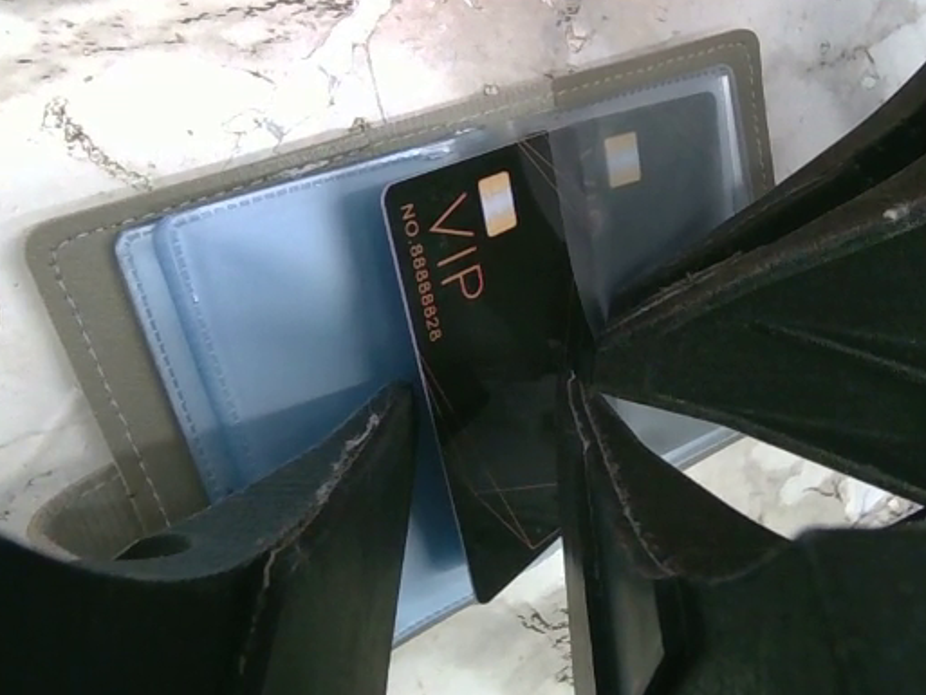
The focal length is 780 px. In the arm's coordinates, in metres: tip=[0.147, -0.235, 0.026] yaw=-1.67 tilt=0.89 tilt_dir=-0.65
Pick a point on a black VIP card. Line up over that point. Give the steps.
Black VIP card: pixel (466, 311)
Spot straight below the gripper: (473, 392)
Offset right in the image ~ -0.002 m
Offset up in the image ~ 0.017 m
Image right, in the arm's axes = (cos(yaw), sin(yaw)) = (cos(-1.67), sin(-1.67)) = (-0.099, -0.995)
Image up, in the arm's axes = (-sin(yaw), cos(yaw)) = (0.995, -0.099)
Move = offset right * image right + offset up * image up = -0.002 * (-0.099, -0.995) + 0.017 * (0.995, -0.099) = (0.017, 0.000) m
Target = tip + move = (0.147, -0.235) + (0.017, 0.000) = (0.164, -0.235) m
Distance to move = sqrt(0.017**2 + 0.000**2) = 0.017 m
Lined up before the move (within 0.02 m)? 0.017 < 0.02, so yes
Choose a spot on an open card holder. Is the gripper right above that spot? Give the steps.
Open card holder: pixel (98, 264)
Spot straight below the gripper: (473, 392)
Offset right in the image ~ -0.063 m
Offset up in the image ~ 0.028 m
Image right, in the arm's axes = (cos(yaw), sin(yaw)) = (cos(-1.67), sin(-1.67)) = (-0.099, -0.995)
Image up, in the arm's axes = (-sin(yaw), cos(yaw)) = (0.995, -0.099)
Move = offset right * image right + offset up * image up = -0.063 * (-0.099, -0.995) + 0.028 * (0.995, -0.099) = (0.034, 0.060) m
Target = tip + move = (0.147, -0.235) + (0.034, 0.060) = (0.181, -0.175) m
Distance to move = sqrt(0.034**2 + 0.060**2) = 0.069 m
Lined up (within 0.02 m)? 0.069 >= 0.02, so no
